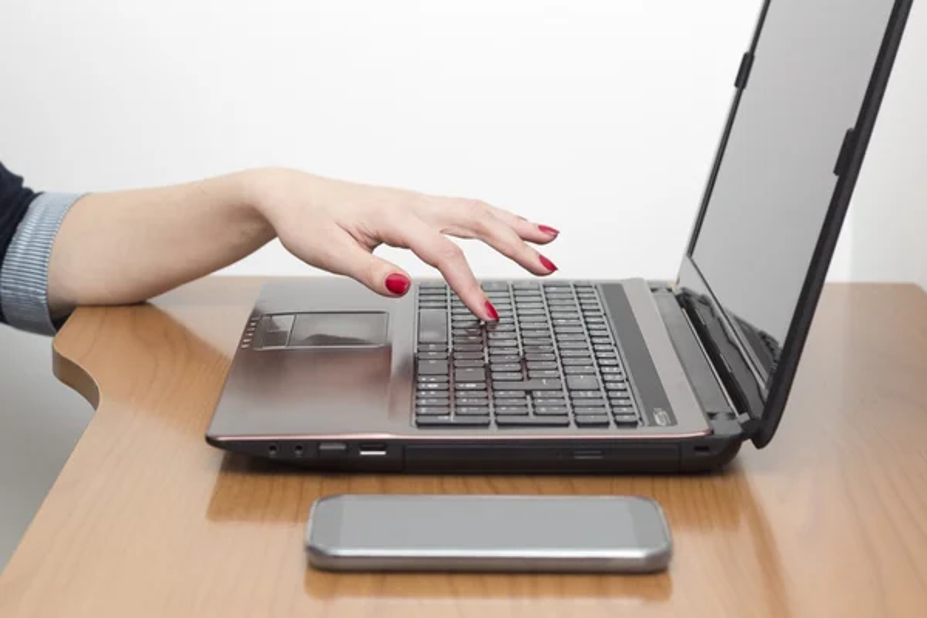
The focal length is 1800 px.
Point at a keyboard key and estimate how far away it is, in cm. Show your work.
Pixel: (532, 421)
Edges: (496, 421), (569, 421)
Apparent size = 569 - 496 = 73 px
Real size ≈ 3.3 cm
Distance = focal length * real size / apparent size = 1800 * 3.3 / 73 = 81.4 cm
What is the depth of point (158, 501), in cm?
79.4
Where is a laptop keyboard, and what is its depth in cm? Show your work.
Pixel: (519, 360)
Edges: (417, 351), (623, 370)
Apparent size = sqrt((623 - 417)^2 + (370 - 351)^2) = 207 px
Real size ≈ 10.0 cm
Distance = focal length * real size / apparent size = 1800 * 10.0 / 207 = 87.0 cm
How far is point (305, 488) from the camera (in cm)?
80.7
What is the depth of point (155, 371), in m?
0.929
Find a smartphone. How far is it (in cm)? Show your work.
Pixel: (488, 535)
Edges: (306, 532), (671, 538)
Apparent size = sqrt((671 - 306)^2 + (538 - 532)^2) = 365 px
Real size ≈ 15.1 cm
Distance = focal length * real size / apparent size = 1800 * 15.1 / 365 = 74.5 cm
